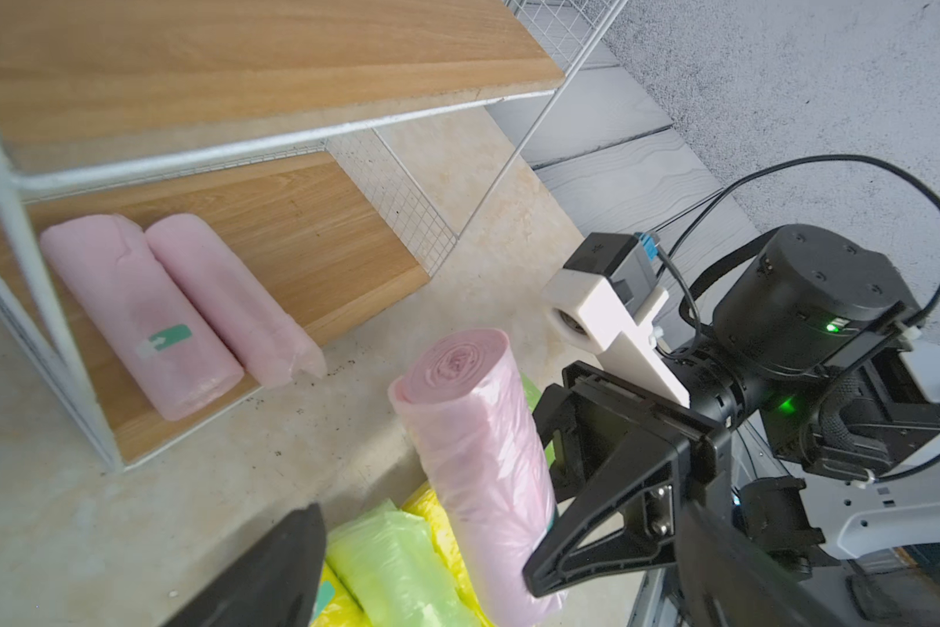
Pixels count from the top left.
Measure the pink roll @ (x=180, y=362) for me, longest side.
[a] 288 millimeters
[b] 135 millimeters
[b] 135 millimeters
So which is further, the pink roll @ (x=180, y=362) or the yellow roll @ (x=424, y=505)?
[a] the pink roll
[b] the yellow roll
[b] the yellow roll
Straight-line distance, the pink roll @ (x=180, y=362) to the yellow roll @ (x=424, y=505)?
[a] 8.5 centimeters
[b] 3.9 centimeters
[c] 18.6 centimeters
[c] 18.6 centimeters
